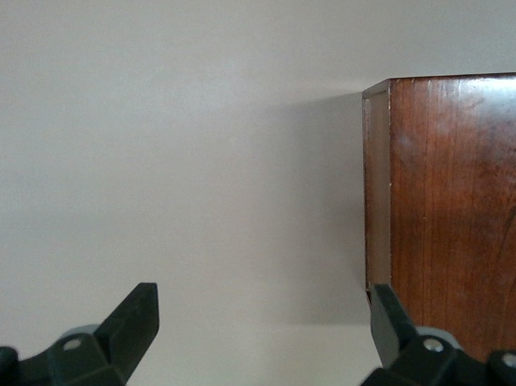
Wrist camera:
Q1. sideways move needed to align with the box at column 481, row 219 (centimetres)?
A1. From here, 22.1 cm to the right.

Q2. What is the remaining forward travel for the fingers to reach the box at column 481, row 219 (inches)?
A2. 9.0 in in the pointing direction.

